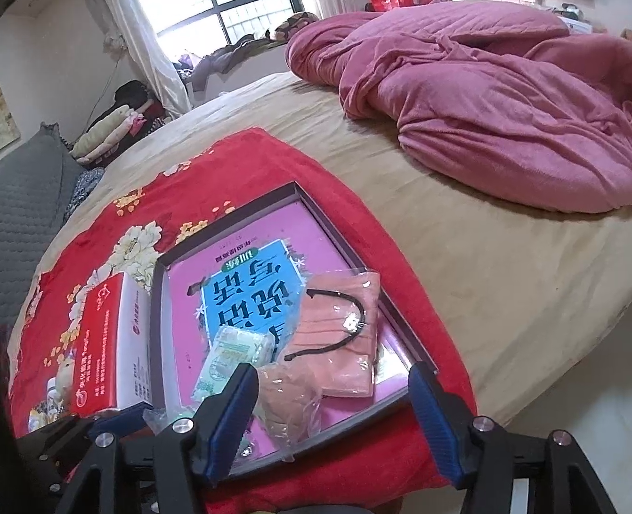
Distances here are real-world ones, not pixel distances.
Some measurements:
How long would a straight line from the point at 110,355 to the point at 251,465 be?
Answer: 6.1 inches
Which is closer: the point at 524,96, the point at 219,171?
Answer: the point at 524,96
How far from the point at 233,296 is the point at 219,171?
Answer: 14.5 inches
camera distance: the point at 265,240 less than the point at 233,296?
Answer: no
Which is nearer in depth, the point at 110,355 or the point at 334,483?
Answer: the point at 334,483
